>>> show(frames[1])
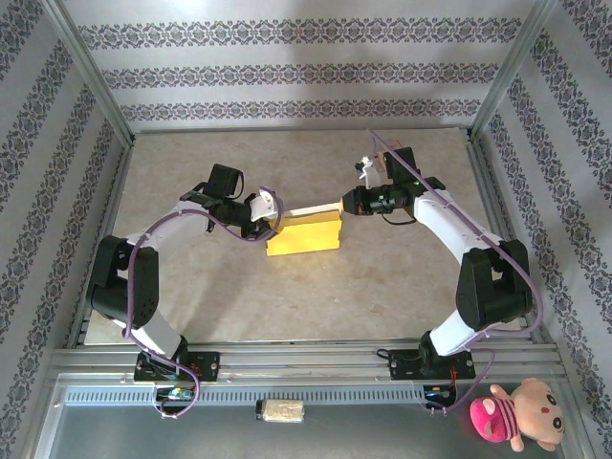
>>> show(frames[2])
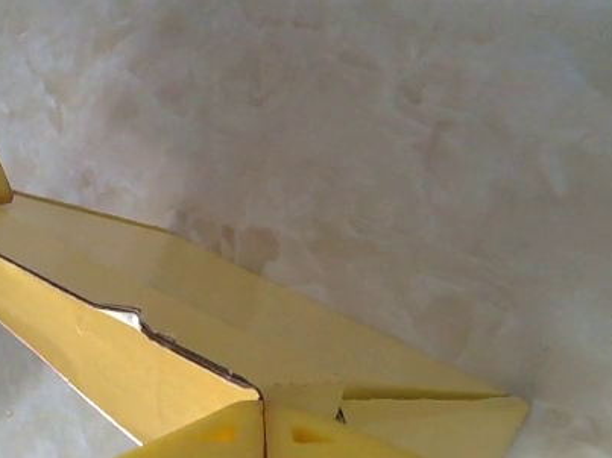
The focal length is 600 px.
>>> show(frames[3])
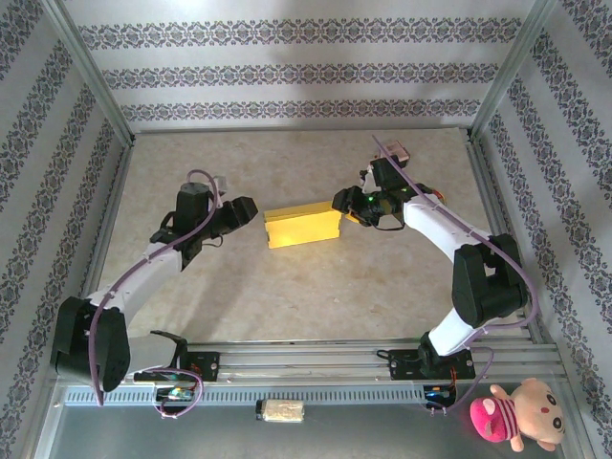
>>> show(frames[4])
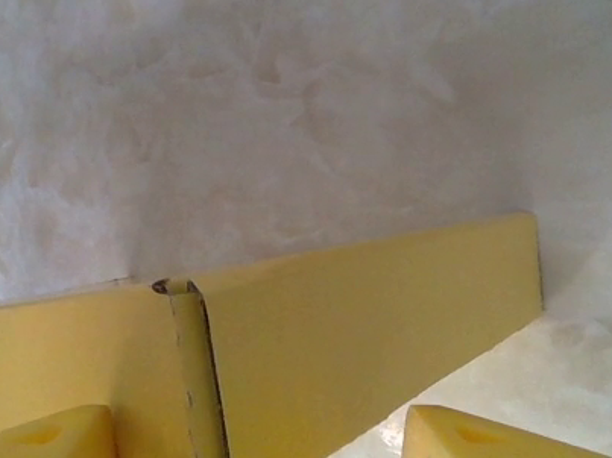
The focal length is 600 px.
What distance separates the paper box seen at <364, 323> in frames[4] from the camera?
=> 110 millimeters.
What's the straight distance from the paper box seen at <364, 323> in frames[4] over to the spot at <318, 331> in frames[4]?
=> 14 millimeters.
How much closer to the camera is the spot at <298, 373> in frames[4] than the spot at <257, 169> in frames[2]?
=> 209 millimeters.
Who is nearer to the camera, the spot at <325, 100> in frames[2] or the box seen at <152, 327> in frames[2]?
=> The box seen at <152, 327> in frames[2].
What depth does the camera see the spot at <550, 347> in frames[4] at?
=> 185 millimeters.
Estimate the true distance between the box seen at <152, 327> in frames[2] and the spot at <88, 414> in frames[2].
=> 265 millimeters.
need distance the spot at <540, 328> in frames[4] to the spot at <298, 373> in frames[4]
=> 116 millimeters.
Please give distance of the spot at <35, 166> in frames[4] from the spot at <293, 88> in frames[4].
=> 201 millimeters.
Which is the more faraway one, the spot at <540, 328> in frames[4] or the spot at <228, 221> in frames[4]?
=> The spot at <228, 221> in frames[4].
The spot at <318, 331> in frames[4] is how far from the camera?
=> 99 millimeters.
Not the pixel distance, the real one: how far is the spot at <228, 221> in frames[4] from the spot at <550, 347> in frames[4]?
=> 134 millimeters.
